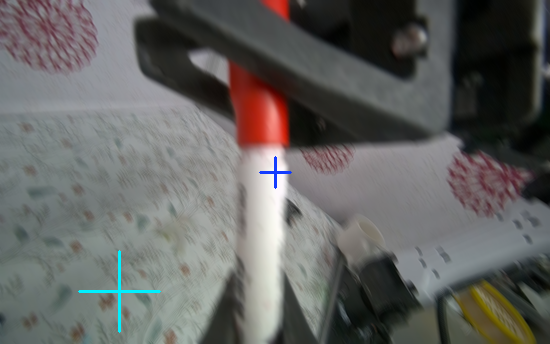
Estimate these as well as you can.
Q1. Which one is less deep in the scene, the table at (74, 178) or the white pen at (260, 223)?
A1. white pen

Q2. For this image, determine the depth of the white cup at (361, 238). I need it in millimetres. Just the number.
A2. 479

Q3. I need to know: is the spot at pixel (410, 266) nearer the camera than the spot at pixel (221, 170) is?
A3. Yes.

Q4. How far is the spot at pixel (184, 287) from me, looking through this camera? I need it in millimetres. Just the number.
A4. 310

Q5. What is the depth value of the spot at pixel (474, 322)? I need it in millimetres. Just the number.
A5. 536

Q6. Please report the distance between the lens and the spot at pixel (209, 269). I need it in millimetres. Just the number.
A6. 348

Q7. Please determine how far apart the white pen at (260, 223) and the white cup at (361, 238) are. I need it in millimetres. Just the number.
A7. 519

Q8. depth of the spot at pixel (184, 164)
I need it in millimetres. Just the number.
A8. 520

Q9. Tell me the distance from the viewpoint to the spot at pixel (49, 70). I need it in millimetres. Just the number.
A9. 438

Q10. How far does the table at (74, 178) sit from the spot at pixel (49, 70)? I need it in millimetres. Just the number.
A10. 274

